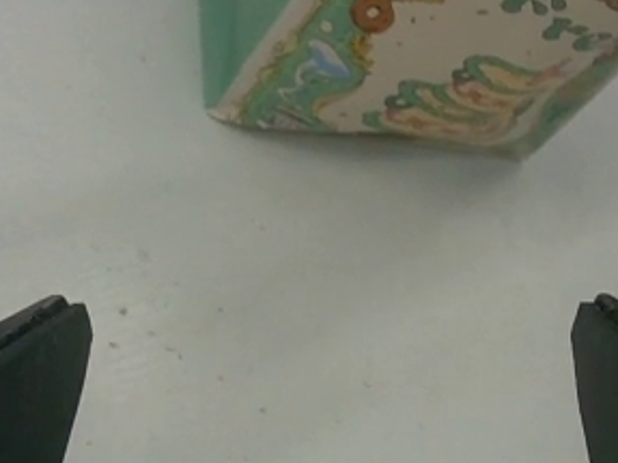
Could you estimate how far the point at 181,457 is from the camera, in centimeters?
Approx. 36.2 cm
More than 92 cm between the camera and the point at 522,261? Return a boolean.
False
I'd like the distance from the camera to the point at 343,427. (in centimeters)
Approx. 39.9 cm
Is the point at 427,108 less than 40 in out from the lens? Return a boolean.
True
